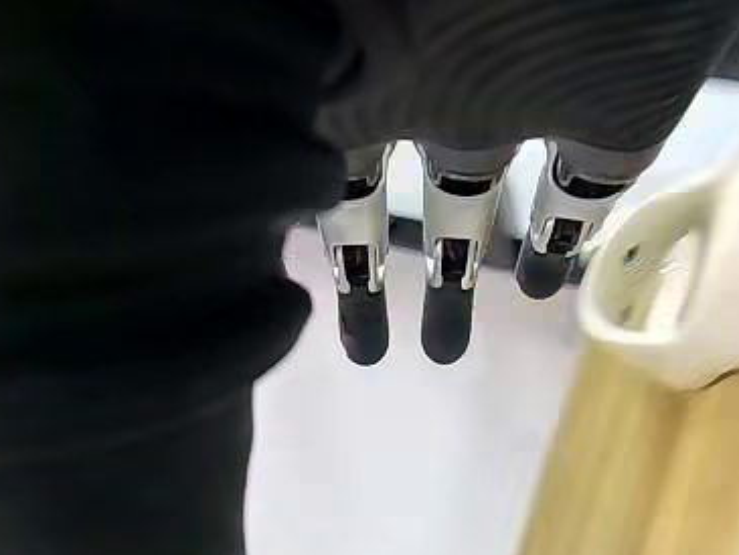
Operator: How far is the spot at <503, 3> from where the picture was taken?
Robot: Approximately 5.9 cm
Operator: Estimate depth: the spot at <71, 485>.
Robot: Approximately 4.9 cm
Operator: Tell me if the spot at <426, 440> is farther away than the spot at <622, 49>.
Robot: Yes
